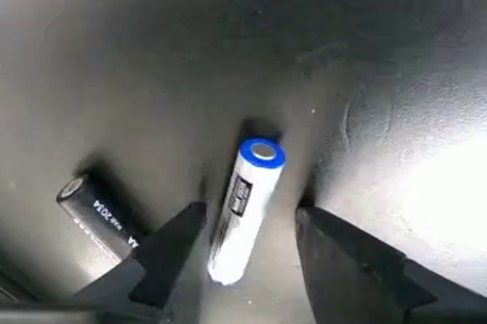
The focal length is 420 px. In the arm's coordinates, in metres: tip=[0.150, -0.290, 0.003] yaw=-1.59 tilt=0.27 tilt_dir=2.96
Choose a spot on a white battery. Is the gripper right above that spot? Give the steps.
White battery: at (259, 163)
Where the gripper would land: (251, 217)
Gap right in the image ≈ 0.001 m
Gap up in the image ≈ 0.022 m
Image right, in the arm's axes = (cos(yaw), sin(yaw)) = (cos(-1.59), sin(-1.59)) = (-0.019, -1.000)
Image up, in the arm's axes = (-sin(yaw), cos(yaw)) = (1.000, -0.019)
Move = gap right · image right + gap up · image up = 0.001 · (-0.019, -1.000) + 0.022 · (1.000, -0.019) = (0.022, -0.001) m
New position = tip + move = (0.150, -0.290) + (0.022, -0.001) = (0.172, -0.291) m
Distance to move = √(0.022² + (-0.001)²) = 0.022 m
Lined up (within 0.02 m)? 0.022 ≥ 0.02, so no
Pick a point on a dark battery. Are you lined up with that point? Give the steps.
Dark battery: at (103, 217)
Where the gripper would land: (251, 217)
Gap right in the image ≈ -0.038 m
Gap up in the image ≈ 0.001 m
Image right, in the arm's axes = (cos(yaw), sin(yaw)) = (cos(-1.59), sin(-1.59)) = (-0.019, -1.000)
Image up, in the arm's axes = (-sin(yaw), cos(yaw)) = (1.000, -0.019)
Move = gap right · image right + gap up · image up = -0.038 · (-0.019, -1.000) + 0.001 · (1.000, -0.019) = (0.002, 0.038) m
New position = tip + move = (0.150, -0.290) + (0.002, 0.038) = (0.152, -0.252) m
Distance to move = √(0.002² + 0.038²) = 0.038 m
Lined up (within 0.02 m)? 0.038 ≥ 0.02, so no
